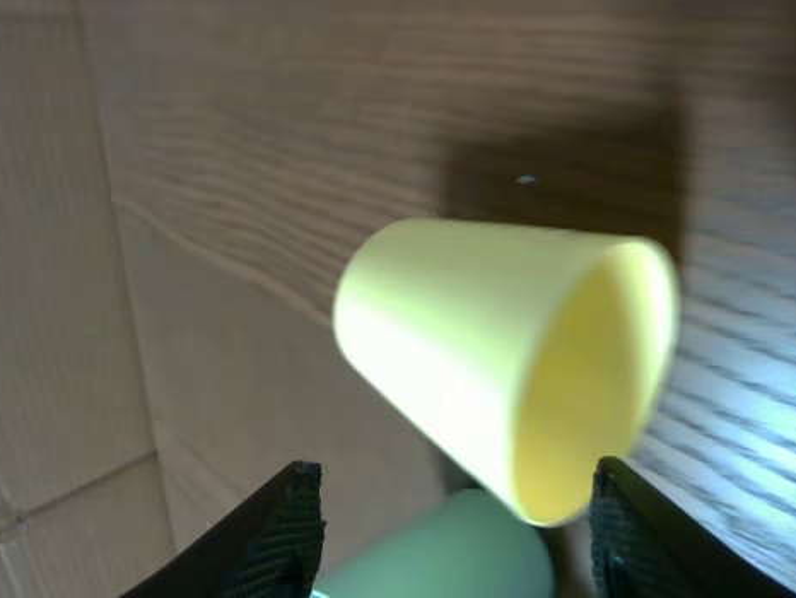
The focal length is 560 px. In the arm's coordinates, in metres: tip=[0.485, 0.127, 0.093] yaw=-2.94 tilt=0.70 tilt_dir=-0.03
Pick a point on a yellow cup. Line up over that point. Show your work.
Yellow cup: at (504, 323)
Going straight down, the gripper lands at: (527, 420)
Offset right in the image ≈ -0.011 m
Offset up in the image ≈ 0.017 m
Image right, in the arm's axes = (cos(yaw), sin(yaw)) = (cos(-2.94), sin(-2.94)) = (-0.980, -0.200)
Image up, in the arm's axes = (-sin(yaw), cos(yaw)) = (0.200, -0.980)
Move = offset right · image right + offset up · image up = -0.011 · (-0.980, -0.200) + 0.017 · (0.200, -0.980) = (0.014, -0.014) m
Target = tip + move = (0.485, 0.127) + (0.014, -0.014) = (0.499, 0.113) m
Length of the move = √(0.014² + (-0.014)²) = 0.01980 m
Lined up before the move (within 0.02 m)? 0.01980 < 0.02, so yes
